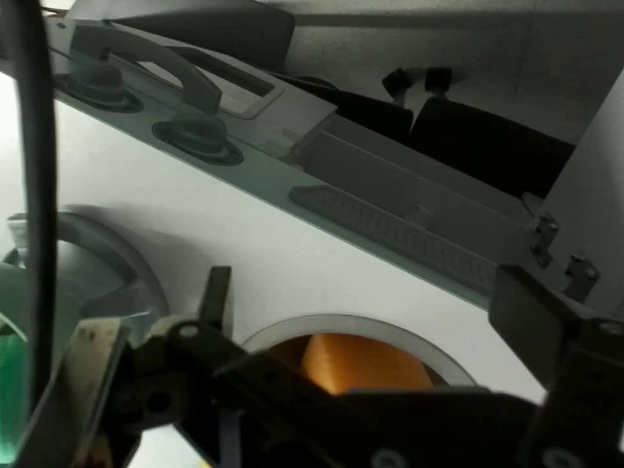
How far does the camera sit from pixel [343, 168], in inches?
I'd say 19.8 in.

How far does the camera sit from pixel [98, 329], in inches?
I'd say 4.2 in.

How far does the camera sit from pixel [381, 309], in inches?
I'd say 10.0 in.

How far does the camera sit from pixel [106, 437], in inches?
I'd say 3.4 in.

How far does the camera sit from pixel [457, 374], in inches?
I'd say 10.0 in.

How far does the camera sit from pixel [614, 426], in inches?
I'd say 3.2 in.

